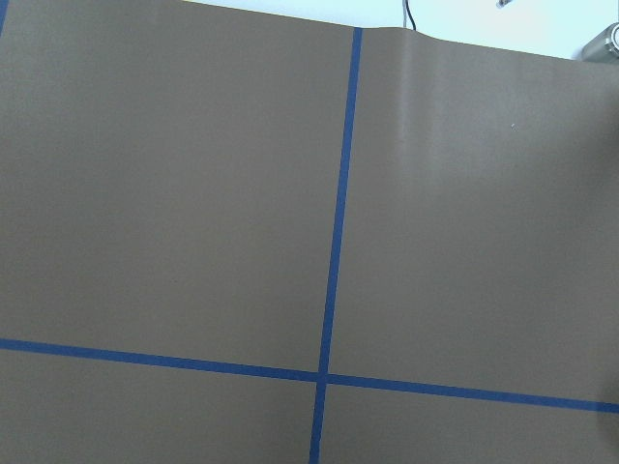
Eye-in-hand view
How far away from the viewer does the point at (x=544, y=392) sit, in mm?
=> That's 485 mm.
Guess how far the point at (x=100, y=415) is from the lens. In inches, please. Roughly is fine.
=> Its depth is about 18 in.
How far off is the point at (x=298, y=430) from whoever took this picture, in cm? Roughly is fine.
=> Around 46 cm.
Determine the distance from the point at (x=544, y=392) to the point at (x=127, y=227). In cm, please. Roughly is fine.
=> About 48 cm.
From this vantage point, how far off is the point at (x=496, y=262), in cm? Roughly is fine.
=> Roughly 50 cm.
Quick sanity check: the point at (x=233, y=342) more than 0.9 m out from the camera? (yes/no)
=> no
